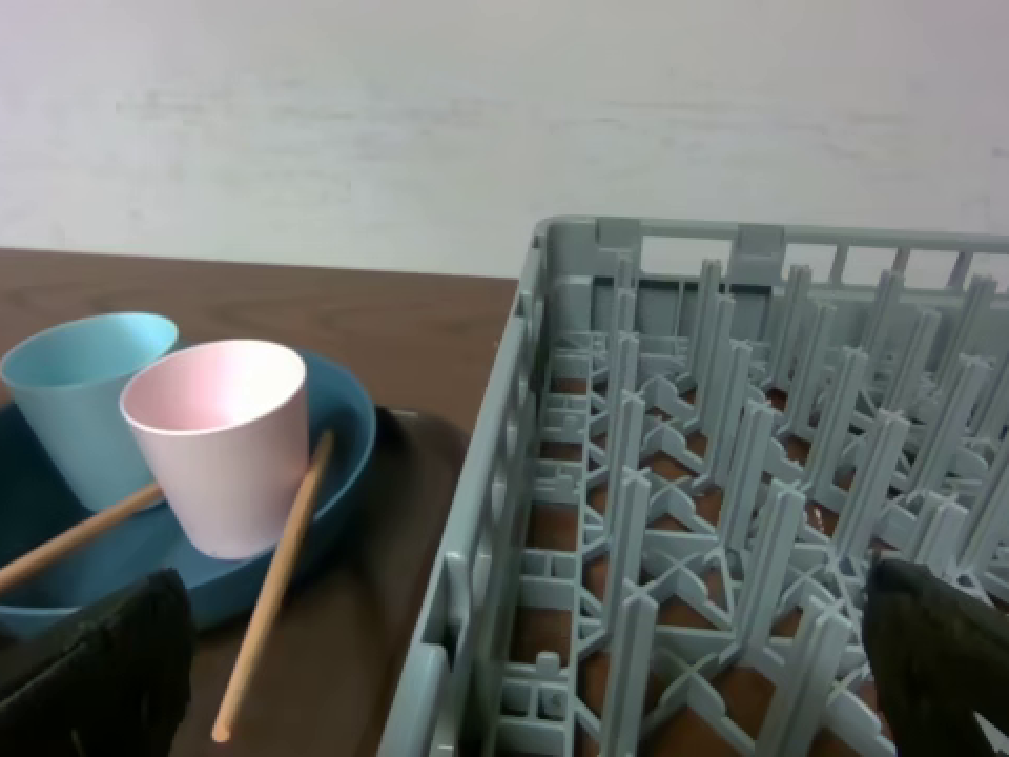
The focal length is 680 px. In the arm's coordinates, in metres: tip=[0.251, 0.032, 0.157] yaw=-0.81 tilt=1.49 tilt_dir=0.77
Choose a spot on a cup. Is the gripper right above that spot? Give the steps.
Cup: at (217, 400)
Where the gripper would land: below the image
Offset right in the image ~ -0.147 m
Offset up in the image ~ 0.213 m
Image right, in the arm's axes = (cos(yaw), sin(yaw)) = (cos(-0.81), sin(-0.81)) = (0.689, -0.724)
Image up, in the arm's axes = (-sin(yaw), cos(yaw)) = (0.724, 0.689)
Move = offset right * image right + offset up * image up = -0.147 * (0.689, -0.724) + 0.213 * (0.724, 0.689) = (0.053, 0.253) m
Goal = tip + move = (0.251, 0.032) + (0.053, 0.253) = (0.304, 0.285) m
Length of the move = sqrt(0.053**2 + 0.253**2) = 0.258 m
Lined up (within 0.02 m)? 0.258 >= 0.02, so no
